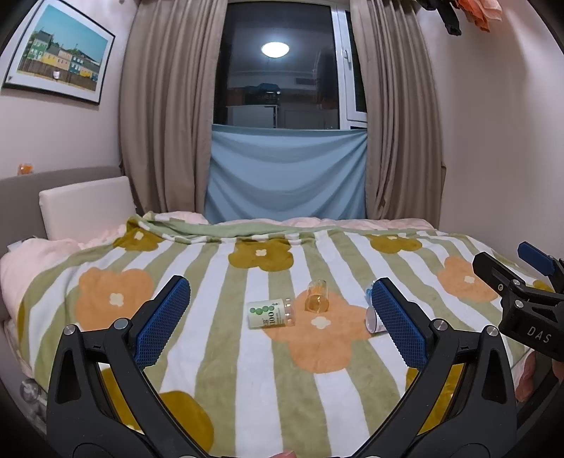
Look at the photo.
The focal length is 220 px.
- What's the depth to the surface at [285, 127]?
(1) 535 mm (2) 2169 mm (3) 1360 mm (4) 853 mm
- 3
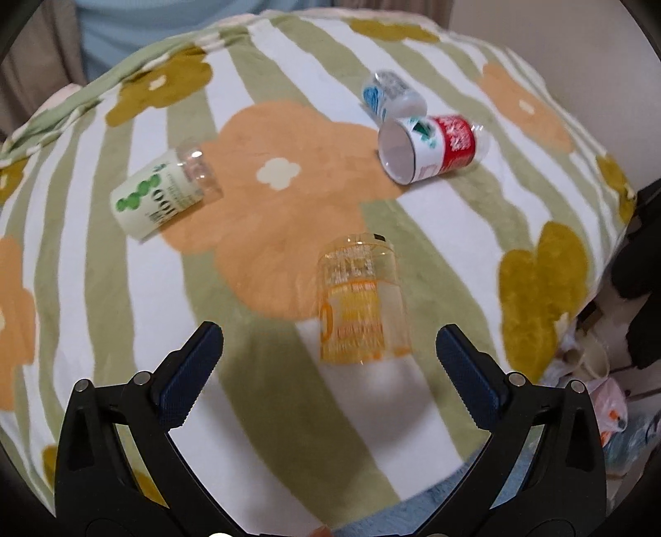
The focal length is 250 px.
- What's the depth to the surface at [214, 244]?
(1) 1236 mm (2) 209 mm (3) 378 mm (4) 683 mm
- 2
